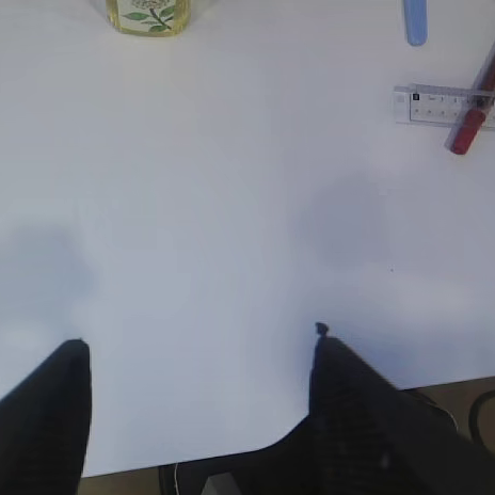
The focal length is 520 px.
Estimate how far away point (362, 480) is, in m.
0.09
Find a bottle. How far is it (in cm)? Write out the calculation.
Position in the image: (156, 18)
Edges: (110, 18), (188, 18)
Apparent size = 188 − 110 = 78 px
Real size ≈ 5.6 cm
Depth = focal length × real size / apparent size = 520 × 5.6 / 78 = 37.3 cm
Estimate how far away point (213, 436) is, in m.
0.35
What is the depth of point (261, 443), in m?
0.35
